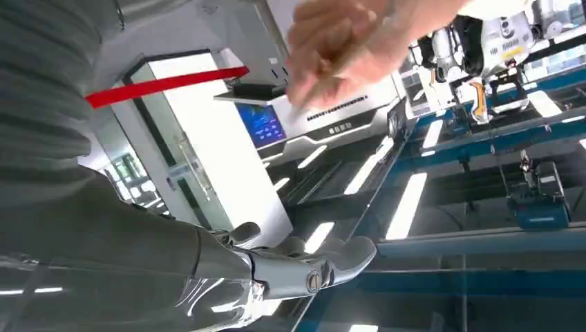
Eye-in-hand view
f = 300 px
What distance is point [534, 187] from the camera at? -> 177.6 centimetres
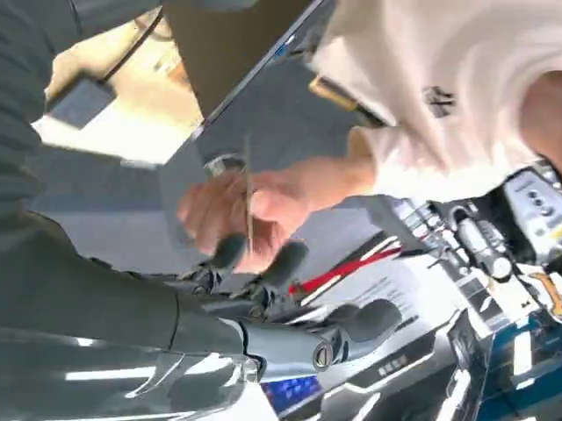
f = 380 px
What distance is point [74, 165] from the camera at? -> 161.0 centimetres
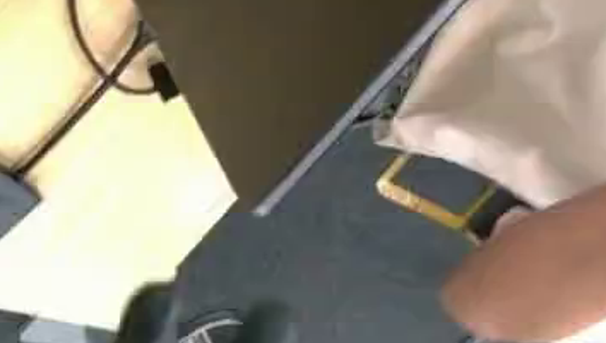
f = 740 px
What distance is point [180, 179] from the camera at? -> 57.8 centimetres
